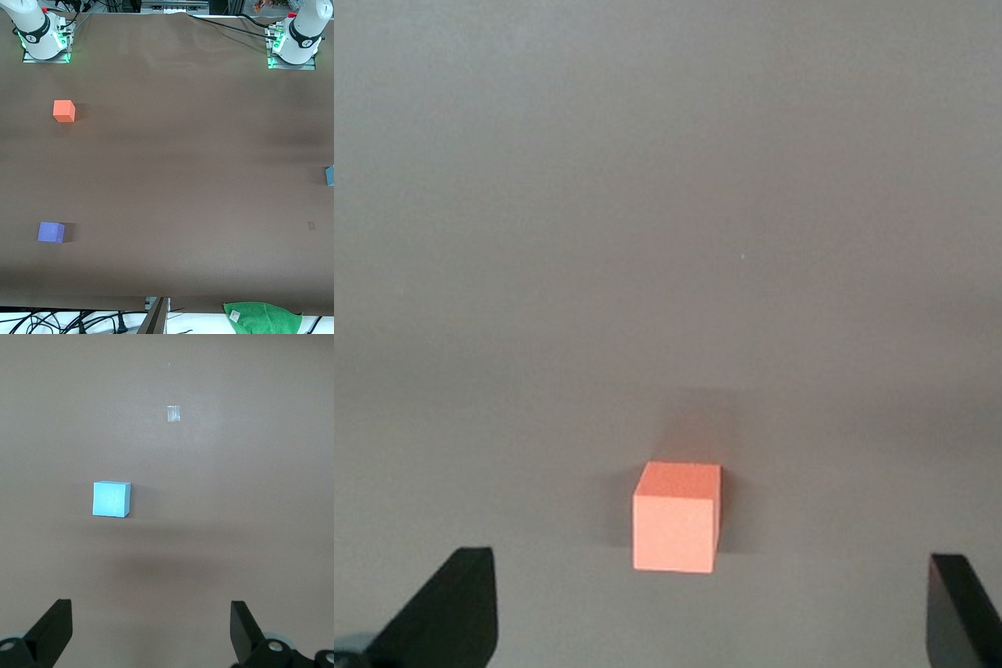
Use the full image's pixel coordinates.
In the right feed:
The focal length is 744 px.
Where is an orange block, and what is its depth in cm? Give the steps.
Position in the image: (677, 517)
Edge pixels: (676, 462), (676, 571)
Size in pixels = 571 - 462 = 109 px
Physical size ≈ 8.4 cm
Distance = focal length · physical size / size in pixels = 744 · 8.4 / 109 = 57.3 cm
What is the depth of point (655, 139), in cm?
54.3
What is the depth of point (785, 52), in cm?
52.6
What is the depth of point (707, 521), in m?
0.561
